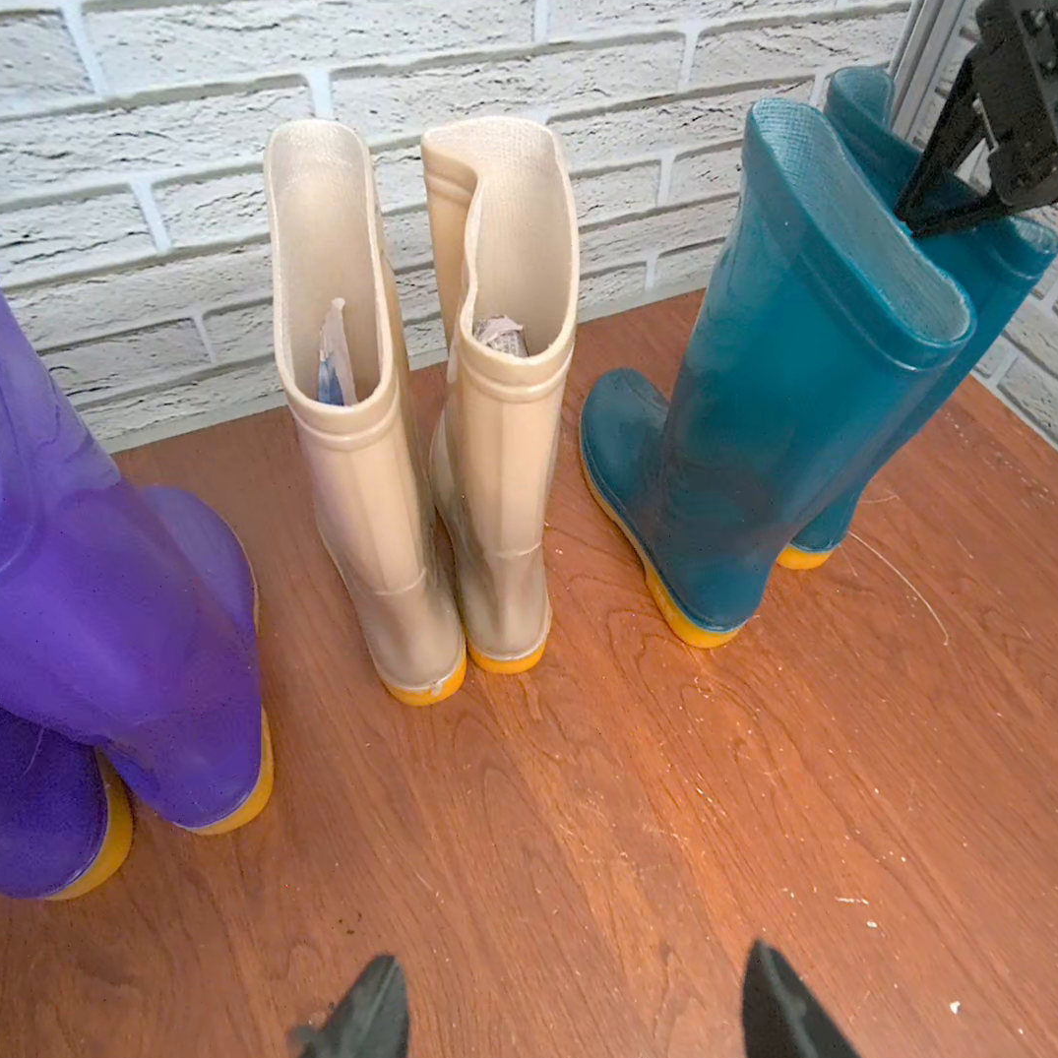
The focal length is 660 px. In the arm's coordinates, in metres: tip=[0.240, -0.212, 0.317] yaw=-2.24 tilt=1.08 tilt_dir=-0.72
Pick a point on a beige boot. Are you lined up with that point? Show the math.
Beige boot: at (322, 197)
Where the gripper would land, going straight down: (530, 1055)
Offset right in the picture ≈ -0.109 m
Offset up in the picture ≈ 0.289 m
Picture right, in the arm's axes = (cos(yaw), sin(yaw)) = (cos(-2.24), sin(-2.24)) = (-0.620, -0.784)
Picture up, in the arm's axes = (-sin(yaw), cos(yaw)) = (0.784, -0.620)
Move = offset right × picture right + offset up × picture up = -0.109 × (-0.620, -0.784) + 0.289 × (0.784, -0.620) = (0.294, -0.094) m
Goal = tip + move = (0.240, -0.212) + (0.294, -0.094) = (0.534, -0.306) m
Distance to move = √(0.294² + (-0.094)²) = 0.309 m
Lined up (within 0.02 m)? 0.309 ≥ 0.02, so no
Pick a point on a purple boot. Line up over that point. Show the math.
Purple boot: at (66, 587)
Where the gripper would land, going straight down: (530, 1055)
Offset right in the picture ≈ -0.149 m
Offset up in the picture ≈ 0.104 m
Picture right, in the arm's axes = (cos(yaw), sin(yaw)) = (cos(-2.24), sin(-2.24)) = (-0.620, -0.784)
Picture up, in the arm's axes = (-sin(yaw), cos(yaw)) = (0.784, -0.620)
Move = offset right × picture right + offset up × picture up = -0.149 × (-0.620, -0.784) + 0.104 × (0.784, -0.620) = (0.174, 0.052) m
Goal = tip + move = (0.240, -0.212) + (0.174, 0.052) = (0.414, -0.160) m
Distance to move = √(0.174² + 0.052²) = 0.182 m
Lined up before moving (within 0.02 m)? 0.182 ≥ 0.02, so no
